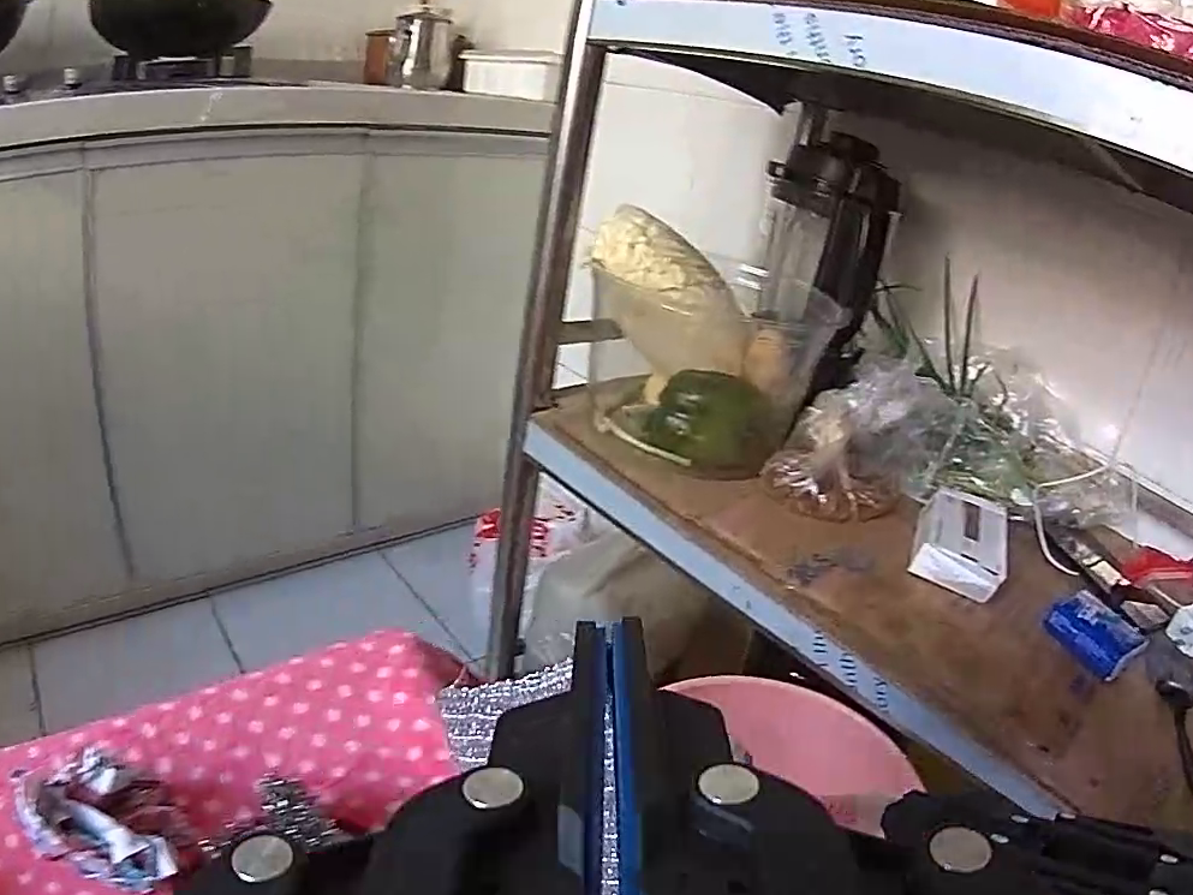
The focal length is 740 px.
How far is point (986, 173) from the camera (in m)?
0.682
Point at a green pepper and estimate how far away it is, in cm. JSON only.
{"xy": [711, 418], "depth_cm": 61.3}
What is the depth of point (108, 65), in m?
0.958
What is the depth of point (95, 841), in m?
0.224
